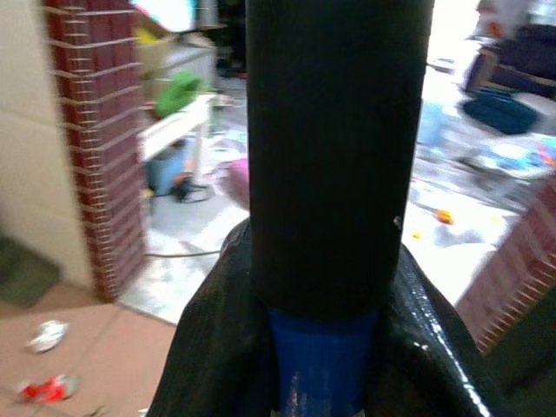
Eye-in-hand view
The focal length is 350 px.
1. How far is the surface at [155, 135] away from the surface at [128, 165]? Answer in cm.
17.7 centimeters
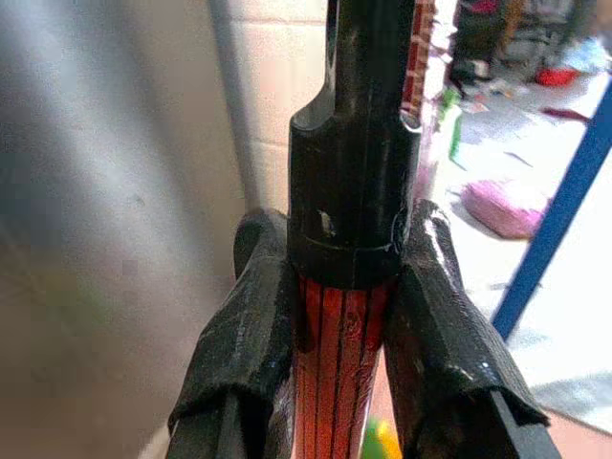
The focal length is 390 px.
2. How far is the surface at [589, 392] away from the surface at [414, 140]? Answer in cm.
105.9 centimeters
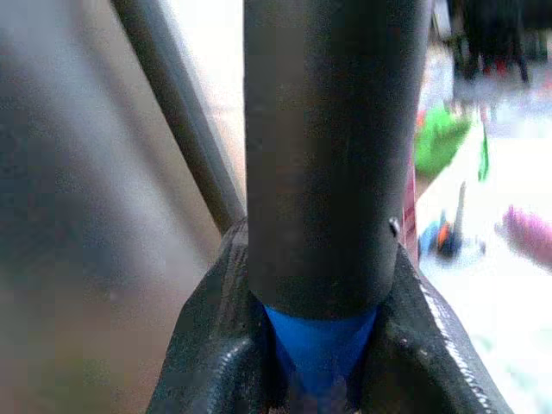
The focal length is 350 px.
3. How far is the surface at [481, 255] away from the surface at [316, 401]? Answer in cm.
123.2 centimeters
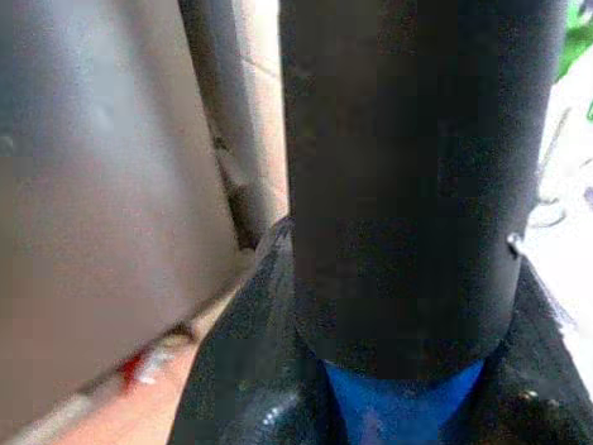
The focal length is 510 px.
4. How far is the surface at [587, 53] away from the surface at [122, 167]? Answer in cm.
81.9 centimeters
